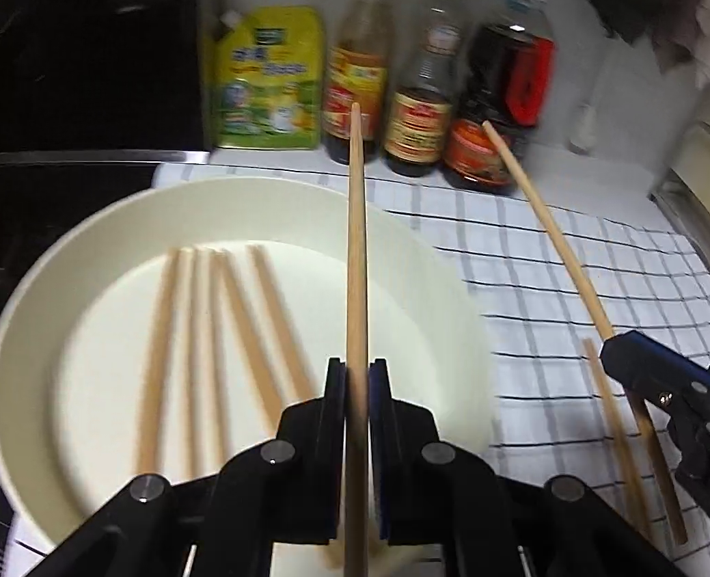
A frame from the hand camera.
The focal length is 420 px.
How far back from the lens is the spot at pixel (470, 361)?
23.1 centimetres.
Give the range difference of the spot at pixel (89, 48) relative to the wooden chopstick at (356, 245).
18.4 centimetres.
Checking: how far is the cream bowl at (16, 314) from my camera right now?
19.3 centimetres.
From this vantage point, how far off is the yellow pouch at (269, 81)?
43.7 centimetres.
Report the point-to-point distance between the wooden chopstick at (356, 245) and the cream bowl at (16, 314).
21.2 centimetres.
Distance of the spot at pixel (318, 434) from the lens?
8.8 centimetres.
Where along the depth axis is the spot at pixel (456, 91), counting from the camera?
41.1 centimetres.
